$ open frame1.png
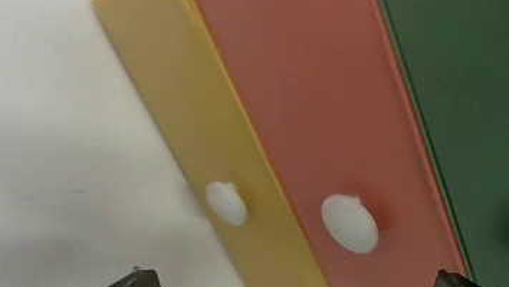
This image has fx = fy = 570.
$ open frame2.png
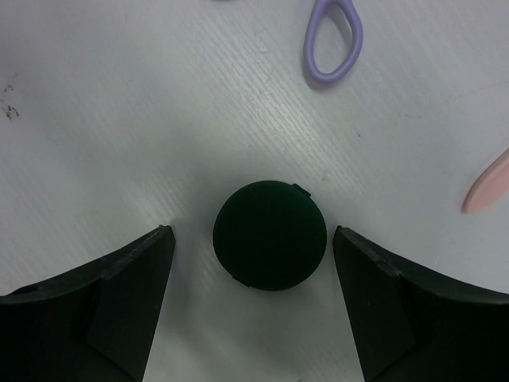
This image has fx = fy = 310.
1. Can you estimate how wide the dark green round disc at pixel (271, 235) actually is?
Around 2.0 in across.
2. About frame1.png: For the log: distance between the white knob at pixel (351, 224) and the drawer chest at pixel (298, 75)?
Looks like 1.9 in.
